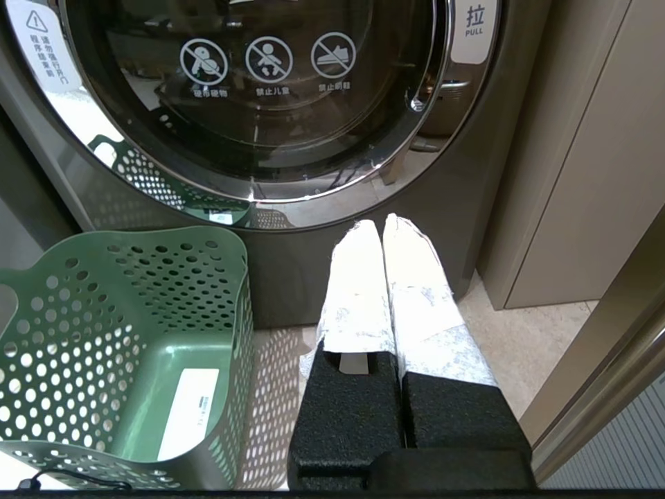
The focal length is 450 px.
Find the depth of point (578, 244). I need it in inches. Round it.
About 29 in from the camera.
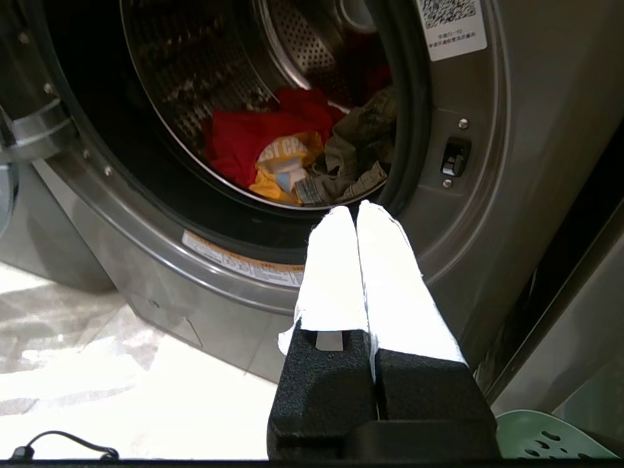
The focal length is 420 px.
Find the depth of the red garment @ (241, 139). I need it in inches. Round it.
About 28 in from the camera.
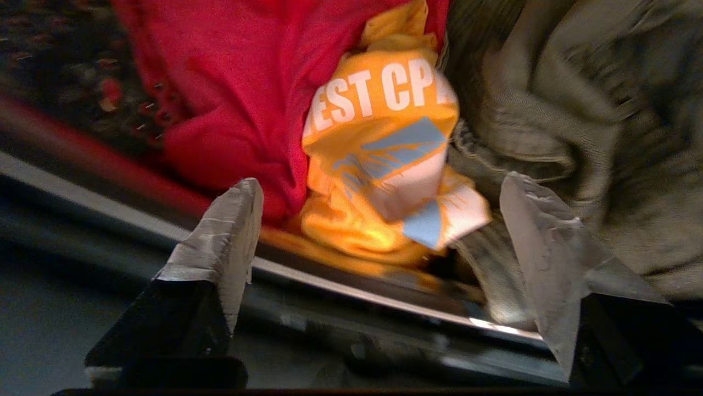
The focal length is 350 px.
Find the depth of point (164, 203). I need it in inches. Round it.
About 6 in from the camera.
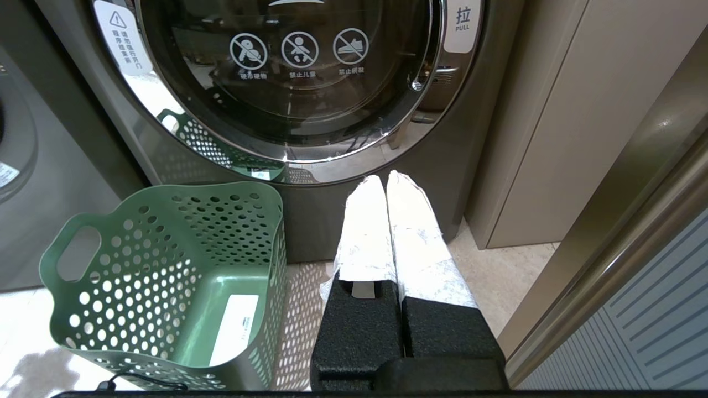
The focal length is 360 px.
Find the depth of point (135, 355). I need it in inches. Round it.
About 18 in from the camera.
